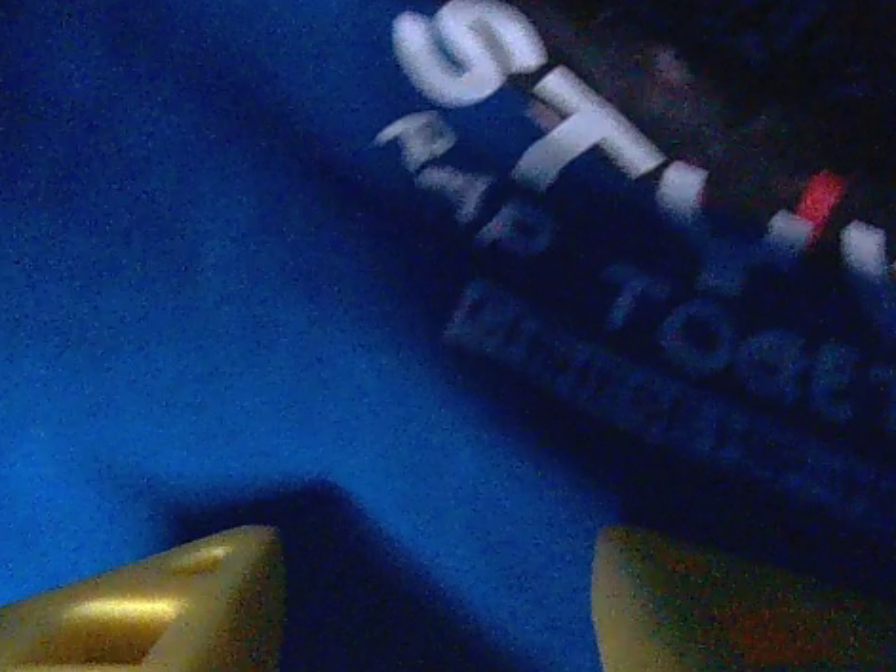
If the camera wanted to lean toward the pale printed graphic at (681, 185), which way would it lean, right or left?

right

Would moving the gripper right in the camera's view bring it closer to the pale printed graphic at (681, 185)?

yes

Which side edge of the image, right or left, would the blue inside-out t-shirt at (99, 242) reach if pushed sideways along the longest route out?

right

